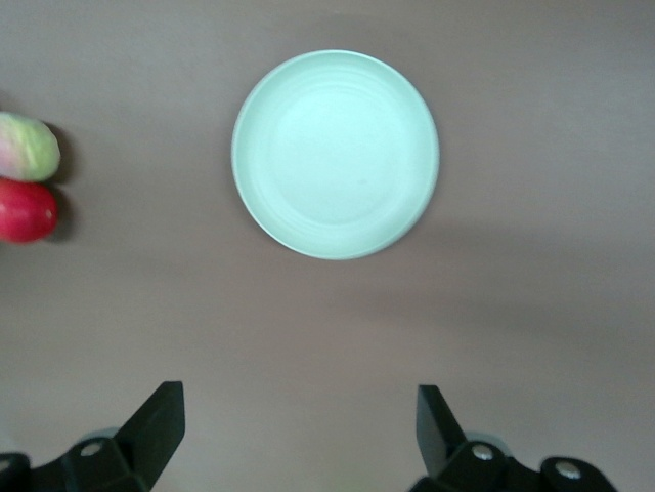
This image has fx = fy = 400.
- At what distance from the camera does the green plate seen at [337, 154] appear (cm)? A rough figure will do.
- 46 cm
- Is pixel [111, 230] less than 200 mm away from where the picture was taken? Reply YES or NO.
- NO
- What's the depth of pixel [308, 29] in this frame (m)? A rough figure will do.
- 0.43 m
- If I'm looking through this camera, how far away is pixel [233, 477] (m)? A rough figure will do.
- 0.60 m
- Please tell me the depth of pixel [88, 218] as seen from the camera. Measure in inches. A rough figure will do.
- 20 in
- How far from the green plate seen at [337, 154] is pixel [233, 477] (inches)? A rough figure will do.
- 20 in
